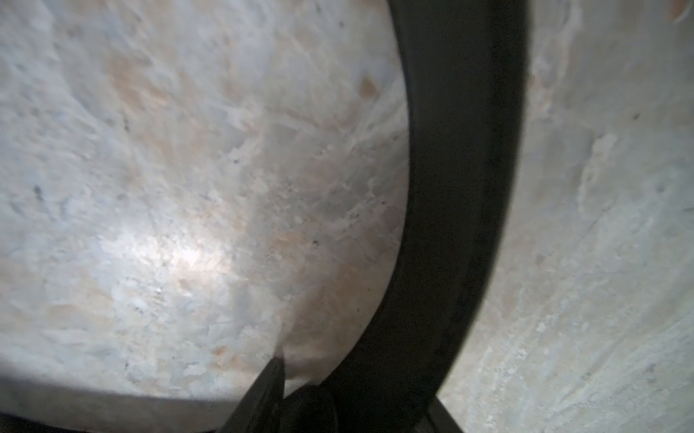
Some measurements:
Input: In this picture, how far from the camera is the spot at <412, 397>? Roughly is fine.
Output: Approx. 71 mm
Input: The spot at <412, 397> and the spot at <109, 82>: distance? Roughly is fine.
Output: Approx. 111 mm
Input: How far away does the spot at <608, 163> sit from the point where this was shot? Roughly is fine.
Output: Approx. 85 mm
Input: Which is farther away in this picture, the spot at <109, 82> or the spot at <57, 363>?
Output: The spot at <57, 363>
Input: Please report the distance between the lens and the spot at <578, 86>. Roughly is fine.
Output: Approx. 74 mm
Input: What depth does the camera see the spot at <252, 55> at? Roughly is fine.
Output: Approx. 60 mm
